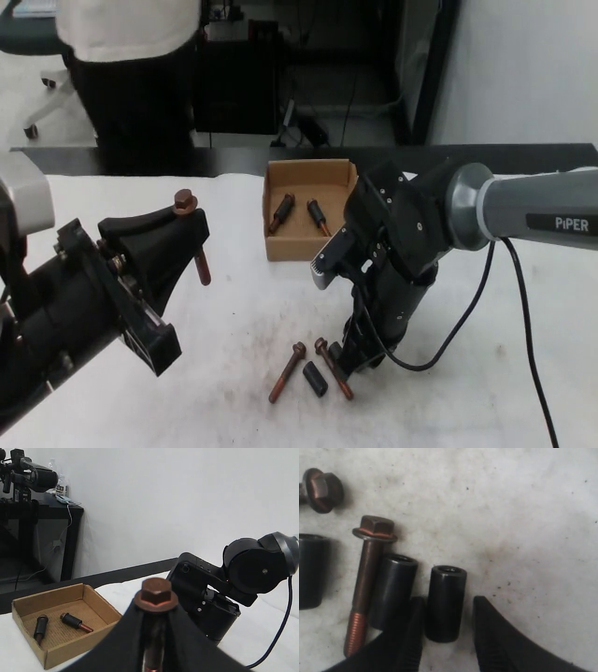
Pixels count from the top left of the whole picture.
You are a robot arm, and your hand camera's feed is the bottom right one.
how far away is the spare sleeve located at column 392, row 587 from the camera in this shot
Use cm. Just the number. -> 10.4
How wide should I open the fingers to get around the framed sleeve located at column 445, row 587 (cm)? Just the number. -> 1.7
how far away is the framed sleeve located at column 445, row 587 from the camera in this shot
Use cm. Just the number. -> 10.5
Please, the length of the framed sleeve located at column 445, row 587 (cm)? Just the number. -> 3.7
